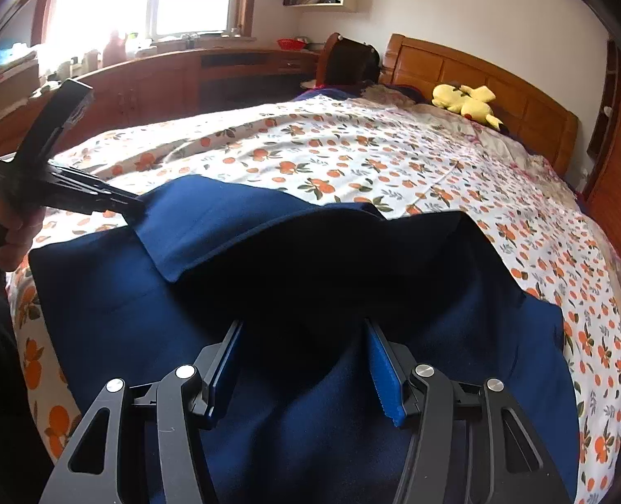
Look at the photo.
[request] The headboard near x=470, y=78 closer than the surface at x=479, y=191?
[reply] no
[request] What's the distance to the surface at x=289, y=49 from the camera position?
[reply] I'd say 1.513 meters.
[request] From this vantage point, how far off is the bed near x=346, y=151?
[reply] Its depth is about 0.482 meters.
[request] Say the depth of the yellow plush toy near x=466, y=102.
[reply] Maybe 1.113 meters.
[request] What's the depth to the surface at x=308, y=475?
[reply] Roughly 0.080 meters from the viewpoint.
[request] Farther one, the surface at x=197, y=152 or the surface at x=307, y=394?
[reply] It's the surface at x=197, y=152.
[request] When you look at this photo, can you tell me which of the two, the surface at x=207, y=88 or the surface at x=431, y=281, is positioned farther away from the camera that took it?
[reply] The surface at x=207, y=88 lies farther out.
